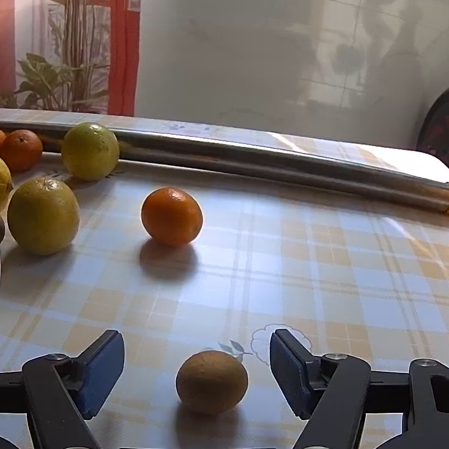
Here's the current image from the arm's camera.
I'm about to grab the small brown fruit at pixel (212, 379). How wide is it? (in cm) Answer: roughly 2.9 cm
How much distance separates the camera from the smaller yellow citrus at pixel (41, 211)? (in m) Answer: roughly 0.227 m
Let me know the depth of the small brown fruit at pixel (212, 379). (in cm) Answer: roughly 15.3 cm
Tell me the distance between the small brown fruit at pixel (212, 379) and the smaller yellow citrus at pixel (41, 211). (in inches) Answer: roughly 5.6 in
